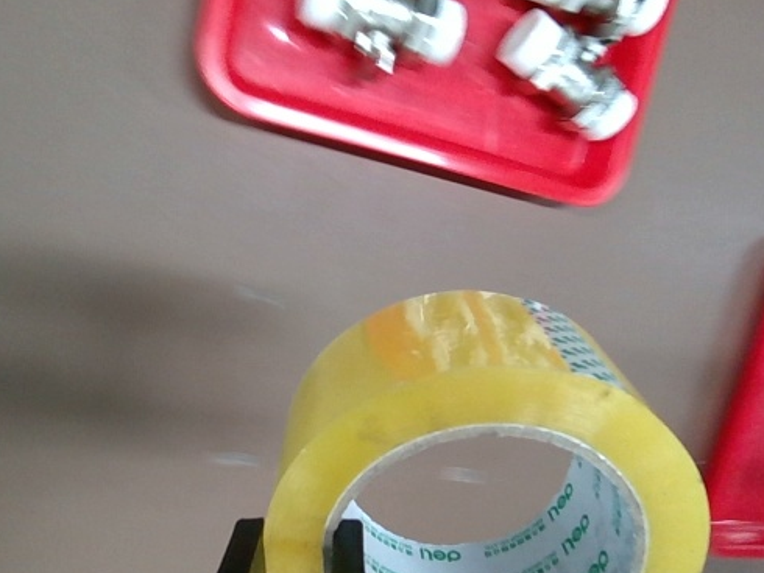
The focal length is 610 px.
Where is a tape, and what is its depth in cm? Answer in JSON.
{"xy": [442, 369], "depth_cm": 12.6}
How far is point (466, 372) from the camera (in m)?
0.125
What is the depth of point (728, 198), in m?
0.550
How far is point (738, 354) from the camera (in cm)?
60.2
